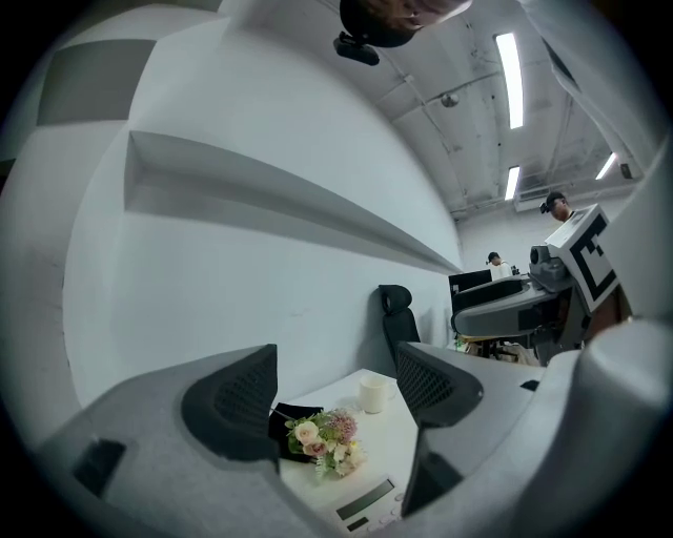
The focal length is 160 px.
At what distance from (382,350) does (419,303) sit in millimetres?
719

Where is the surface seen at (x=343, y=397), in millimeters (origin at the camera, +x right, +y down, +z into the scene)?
(25, 445, 452)

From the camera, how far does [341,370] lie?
64.7 centimetres

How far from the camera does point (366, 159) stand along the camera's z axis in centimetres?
79.5

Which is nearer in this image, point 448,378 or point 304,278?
point 448,378

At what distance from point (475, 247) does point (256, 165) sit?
5.228m

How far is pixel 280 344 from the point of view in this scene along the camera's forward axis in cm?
49.7

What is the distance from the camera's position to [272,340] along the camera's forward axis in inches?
19.00

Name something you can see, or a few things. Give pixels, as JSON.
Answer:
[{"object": "calculator", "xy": [368, 505]}]

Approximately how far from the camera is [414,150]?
2.038 m

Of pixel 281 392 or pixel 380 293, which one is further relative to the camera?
pixel 380 293

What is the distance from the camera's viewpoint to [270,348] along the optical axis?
0.080m

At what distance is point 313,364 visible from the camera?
0.564m

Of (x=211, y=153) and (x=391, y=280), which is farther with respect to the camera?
(x=391, y=280)

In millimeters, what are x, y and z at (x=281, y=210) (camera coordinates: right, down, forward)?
(-213, -220, 580)

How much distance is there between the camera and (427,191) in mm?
1869

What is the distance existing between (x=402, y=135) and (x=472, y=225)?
3621 mm

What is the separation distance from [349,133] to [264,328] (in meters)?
1.032
